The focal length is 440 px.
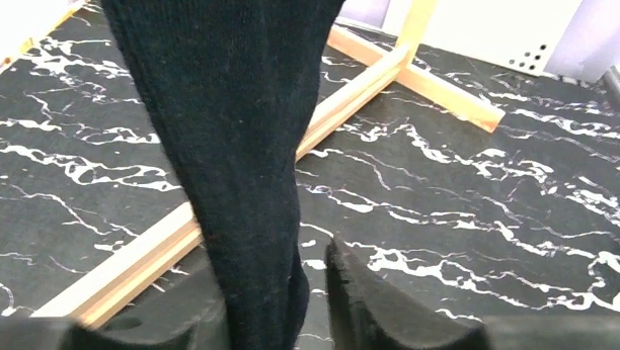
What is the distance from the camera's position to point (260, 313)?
101 millimetres

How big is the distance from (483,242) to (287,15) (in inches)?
13.90

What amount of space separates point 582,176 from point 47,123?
0.547 m

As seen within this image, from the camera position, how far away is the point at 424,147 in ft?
1.538

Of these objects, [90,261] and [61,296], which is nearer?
[61,296]

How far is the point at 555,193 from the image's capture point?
0.459 metres

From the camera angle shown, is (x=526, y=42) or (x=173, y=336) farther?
(x=526, y=42)

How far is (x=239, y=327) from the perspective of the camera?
3.94 inches

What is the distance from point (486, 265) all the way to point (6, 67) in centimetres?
48.6

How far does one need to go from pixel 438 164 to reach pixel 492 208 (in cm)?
6.9

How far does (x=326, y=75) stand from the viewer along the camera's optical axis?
0.526m

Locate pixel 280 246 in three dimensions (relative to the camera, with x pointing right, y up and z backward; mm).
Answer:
(-7, -17, -103)

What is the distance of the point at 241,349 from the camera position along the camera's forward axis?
0.341 ft

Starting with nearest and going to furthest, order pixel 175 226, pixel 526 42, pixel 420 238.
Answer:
pixel 175 226 → pixel 420 238 → pixel 526 42

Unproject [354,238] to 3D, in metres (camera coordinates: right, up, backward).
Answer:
(0.036, -0.052, -0.361)

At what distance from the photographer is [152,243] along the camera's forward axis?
10.63 inches

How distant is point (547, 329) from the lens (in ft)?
0.109

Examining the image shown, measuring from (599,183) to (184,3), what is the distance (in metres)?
0.545

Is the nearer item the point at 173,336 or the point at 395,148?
the point at 173,336

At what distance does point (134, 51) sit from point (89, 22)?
1.722 feet

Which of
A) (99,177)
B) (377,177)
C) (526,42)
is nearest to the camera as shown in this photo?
(99,177)

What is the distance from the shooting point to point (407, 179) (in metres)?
0.426

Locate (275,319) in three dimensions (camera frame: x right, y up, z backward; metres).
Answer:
(-0.009, -0.036, -0.107)
